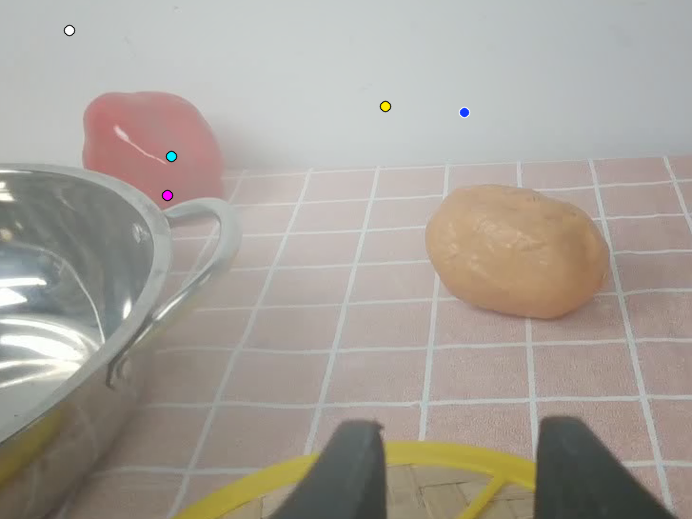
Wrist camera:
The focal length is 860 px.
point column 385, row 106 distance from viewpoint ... 582 mm
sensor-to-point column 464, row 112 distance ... 572 mm
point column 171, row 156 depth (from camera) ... 542 mm
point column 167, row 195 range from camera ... 545 mm
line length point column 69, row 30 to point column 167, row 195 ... 145 mm
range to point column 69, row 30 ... 597 mm
